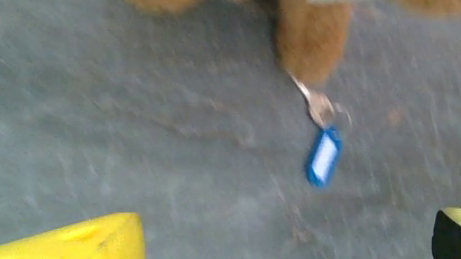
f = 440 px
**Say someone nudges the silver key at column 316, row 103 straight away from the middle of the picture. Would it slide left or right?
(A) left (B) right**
B

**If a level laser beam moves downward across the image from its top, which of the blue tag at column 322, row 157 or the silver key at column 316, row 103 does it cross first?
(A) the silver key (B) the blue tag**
A

